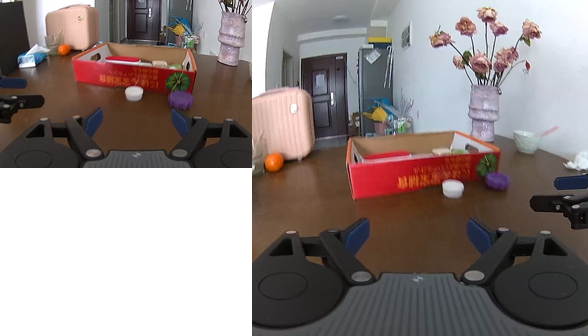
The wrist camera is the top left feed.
From the image, the width of the white round cap at <134, 93> is estimated at 4.2 cm.
A straight line from the red-and-white brush at <121, 59> to the red cardboard box at <133, 75> would be 17.6 cm long.
Between the red-and-white brush at <121, 59> and the white round cap at <134, 93>, the lens is nearest to the white round cap.
In camera coordinates, the red cardboard box at <133, 75> has a depth of 34.9 cm.
